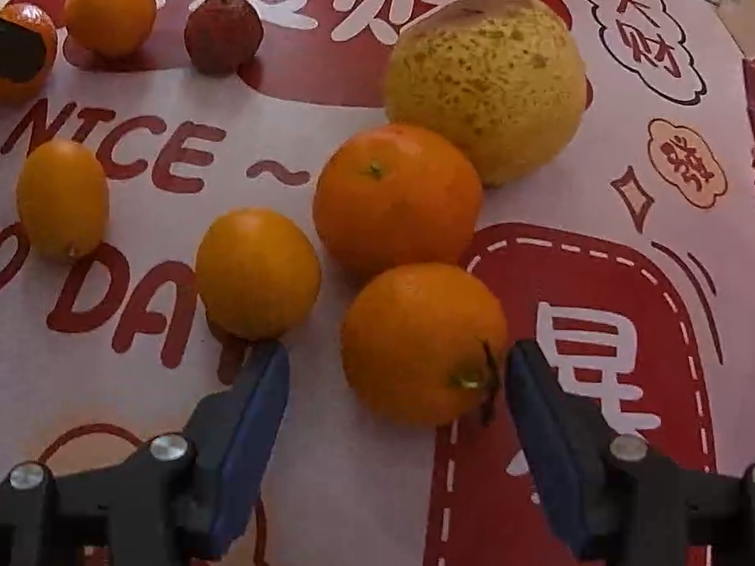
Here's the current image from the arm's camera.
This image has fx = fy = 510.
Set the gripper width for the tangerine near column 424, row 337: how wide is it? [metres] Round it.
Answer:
That'd be about 0.04 metres.
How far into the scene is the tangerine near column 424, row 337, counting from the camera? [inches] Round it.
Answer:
It's roughly 4 inches from the lens.
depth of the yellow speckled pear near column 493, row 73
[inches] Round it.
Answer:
It's about 5 inches away.
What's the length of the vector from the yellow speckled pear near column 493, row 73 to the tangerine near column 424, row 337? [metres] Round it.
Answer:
Around 0.08 metres.
